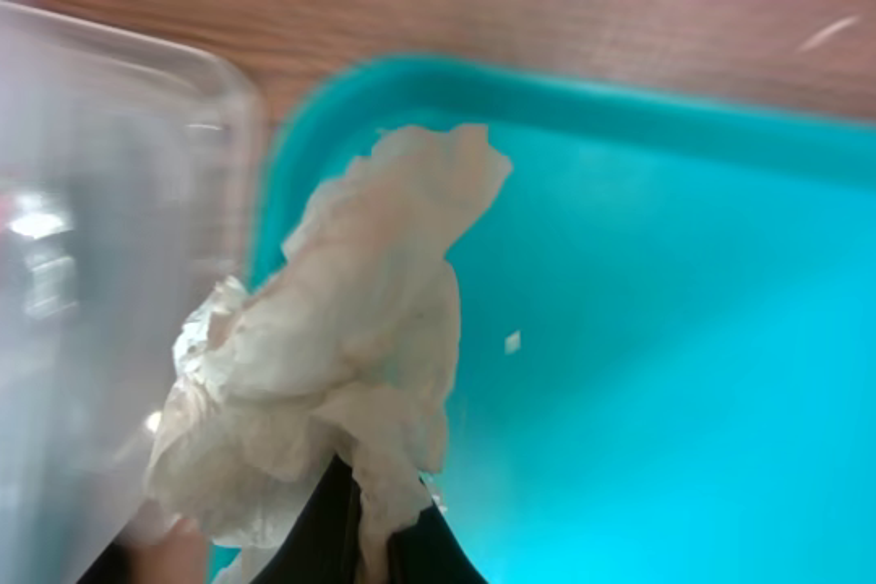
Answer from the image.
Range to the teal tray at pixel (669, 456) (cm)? 18.0
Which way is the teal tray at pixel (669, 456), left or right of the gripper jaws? right
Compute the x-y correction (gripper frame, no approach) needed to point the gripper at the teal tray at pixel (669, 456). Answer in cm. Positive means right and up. 10.3, -5.7
